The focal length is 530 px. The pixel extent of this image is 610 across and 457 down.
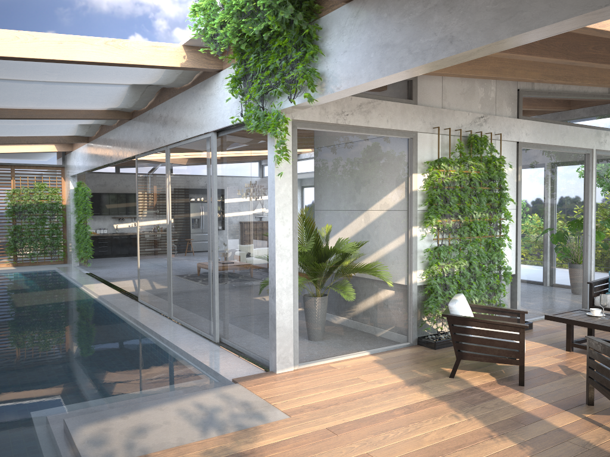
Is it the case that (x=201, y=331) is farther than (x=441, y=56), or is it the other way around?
(x=201, y=331)

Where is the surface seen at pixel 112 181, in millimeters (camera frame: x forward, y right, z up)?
(19176, -6995, 1719)

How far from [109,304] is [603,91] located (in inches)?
373

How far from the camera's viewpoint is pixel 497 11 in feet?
10.2

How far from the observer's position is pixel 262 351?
5.96 meters

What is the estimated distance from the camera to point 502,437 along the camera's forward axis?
13.0ft

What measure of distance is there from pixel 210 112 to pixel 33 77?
2.15 m

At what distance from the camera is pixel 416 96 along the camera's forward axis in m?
6.47

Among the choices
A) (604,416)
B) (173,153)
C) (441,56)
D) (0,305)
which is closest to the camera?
(441,56)

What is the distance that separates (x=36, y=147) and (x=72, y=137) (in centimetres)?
250

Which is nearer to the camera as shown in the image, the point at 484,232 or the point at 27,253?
the point at 484,232

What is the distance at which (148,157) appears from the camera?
9.15 m

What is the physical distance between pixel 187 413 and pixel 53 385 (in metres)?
1.87

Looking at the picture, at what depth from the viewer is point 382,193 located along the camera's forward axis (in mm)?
6281

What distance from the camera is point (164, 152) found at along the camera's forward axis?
332 inches

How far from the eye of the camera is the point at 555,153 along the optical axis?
8.14 meters

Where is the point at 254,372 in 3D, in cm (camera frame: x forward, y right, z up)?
(563, -54, -154)

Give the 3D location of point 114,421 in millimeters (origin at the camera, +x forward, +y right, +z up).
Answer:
(4308, -1557, -1576)

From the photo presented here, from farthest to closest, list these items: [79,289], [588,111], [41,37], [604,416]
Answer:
[79,289], [588,111], [41,37], [604,416]

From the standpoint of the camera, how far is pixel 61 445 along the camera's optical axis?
407 cm

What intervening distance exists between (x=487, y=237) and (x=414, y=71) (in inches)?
152

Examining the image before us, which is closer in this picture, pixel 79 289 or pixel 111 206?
pixel 79 289

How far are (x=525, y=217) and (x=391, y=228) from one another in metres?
2.61
